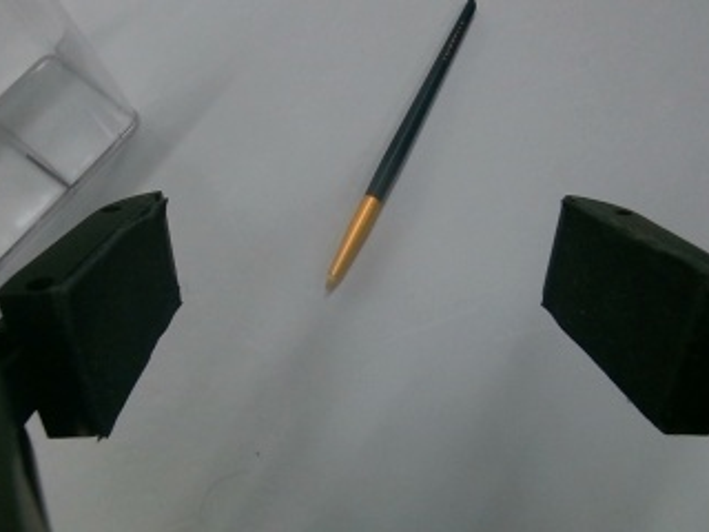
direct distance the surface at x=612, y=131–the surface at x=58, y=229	23.5 cm
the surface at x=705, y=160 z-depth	20.7 cm
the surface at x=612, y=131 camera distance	20.9 cm
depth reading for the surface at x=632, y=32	22.2 cm
